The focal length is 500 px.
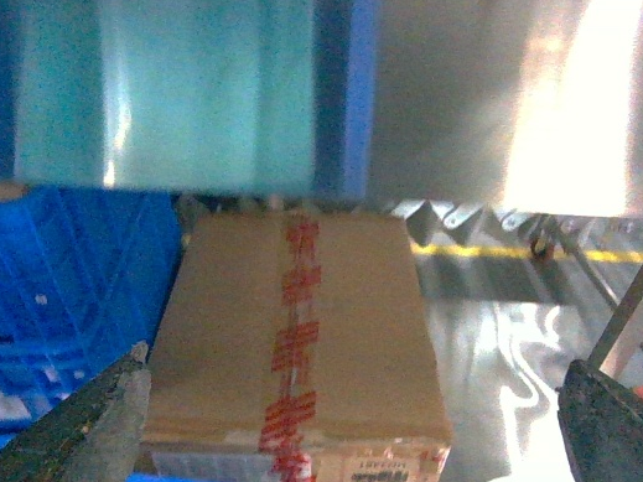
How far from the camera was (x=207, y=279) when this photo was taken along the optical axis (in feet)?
2.483

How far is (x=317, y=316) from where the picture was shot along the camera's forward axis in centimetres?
70.4

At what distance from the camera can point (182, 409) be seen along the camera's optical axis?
58.0cm

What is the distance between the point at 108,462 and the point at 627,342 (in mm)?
874

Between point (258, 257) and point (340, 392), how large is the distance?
28.0 centimetres

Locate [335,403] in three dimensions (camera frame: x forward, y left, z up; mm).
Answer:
(594, -16, -197)

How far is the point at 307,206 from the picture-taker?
908 mm

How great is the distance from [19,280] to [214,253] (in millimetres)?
392

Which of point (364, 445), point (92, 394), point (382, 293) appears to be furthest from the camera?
point (382, 293)

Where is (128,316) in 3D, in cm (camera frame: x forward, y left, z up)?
(59.2, 23.5, -9.2)

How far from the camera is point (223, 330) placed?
2.231 feet

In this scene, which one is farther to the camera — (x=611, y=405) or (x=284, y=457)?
(x=284, y=457)

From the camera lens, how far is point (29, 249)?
40.4 cm

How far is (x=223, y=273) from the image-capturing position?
0.768 meters

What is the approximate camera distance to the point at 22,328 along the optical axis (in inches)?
18.12

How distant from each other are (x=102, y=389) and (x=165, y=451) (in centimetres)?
54.5

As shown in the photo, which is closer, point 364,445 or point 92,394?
point 92,394

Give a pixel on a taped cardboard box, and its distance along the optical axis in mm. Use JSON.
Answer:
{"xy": [295, 332], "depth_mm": 680}
